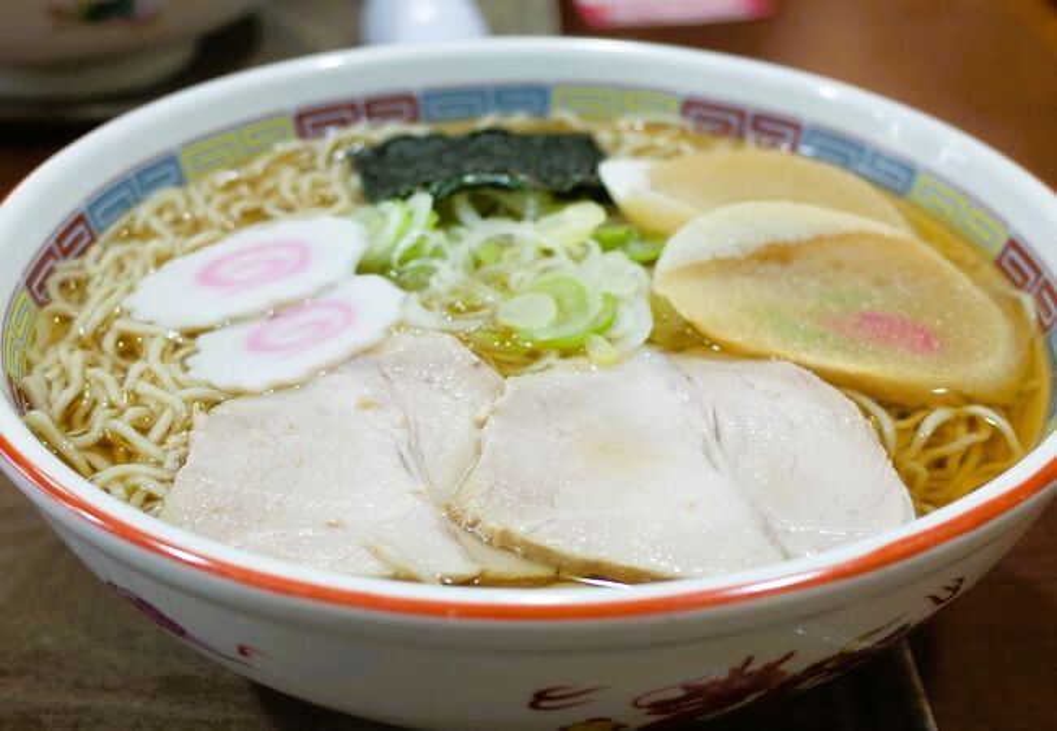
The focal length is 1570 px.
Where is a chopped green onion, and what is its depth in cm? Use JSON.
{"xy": [571, 314], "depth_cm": 29.8}
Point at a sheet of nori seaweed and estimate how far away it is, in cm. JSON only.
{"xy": [478, 164], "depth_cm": 33.4}
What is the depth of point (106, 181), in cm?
31.3
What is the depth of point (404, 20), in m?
0.429
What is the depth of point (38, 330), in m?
0.290
